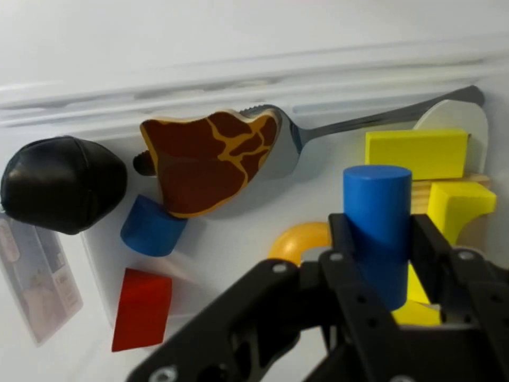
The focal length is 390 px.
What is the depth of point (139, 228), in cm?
25.7
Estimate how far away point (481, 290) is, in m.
0.101
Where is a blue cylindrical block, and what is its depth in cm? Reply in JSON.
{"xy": [152, 228], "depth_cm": 25.7}
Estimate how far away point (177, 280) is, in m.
0.290
